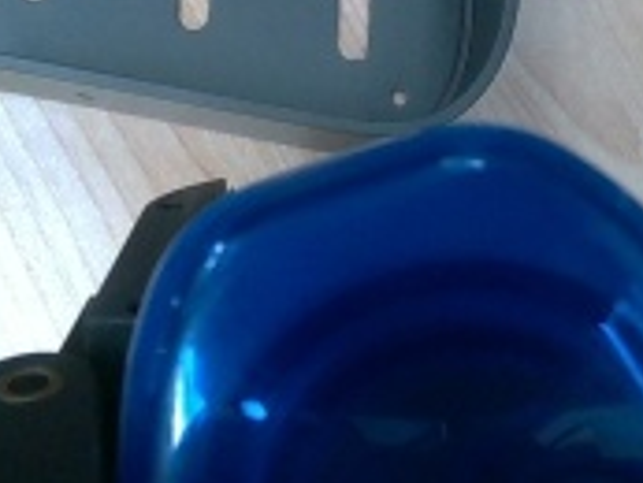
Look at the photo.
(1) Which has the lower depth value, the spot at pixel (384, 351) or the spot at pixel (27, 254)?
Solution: Between the spot at pixel (384, 351) and the spot at pixel (27, 254), the one more in the foreground is the spot at pixel (384, 351).
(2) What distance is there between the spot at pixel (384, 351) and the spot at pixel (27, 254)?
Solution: The 3D distance between the spot at pixel (384, 351) and the spot at pixel (27, 254) comes to 15.4 centimeters.
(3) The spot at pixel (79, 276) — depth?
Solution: The range from the camera to the spot at pixel (79, 276) is 20.2 centimeters.
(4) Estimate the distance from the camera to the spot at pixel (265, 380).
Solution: The distance from the camera to the spot at pixel (265, 380) is 6.9 centimeters.
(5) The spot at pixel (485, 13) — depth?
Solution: The depth of the spot at pixel (485, 13) is 18.4 centimeters.
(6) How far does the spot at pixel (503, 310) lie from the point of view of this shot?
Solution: The camera sees the spot at pixel (503, 310) at a depth of 6.9 centimeters.
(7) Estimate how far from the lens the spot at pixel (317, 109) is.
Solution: The distance between the lens and the spot at pixel (317, 109) is 20.3 centimeters.
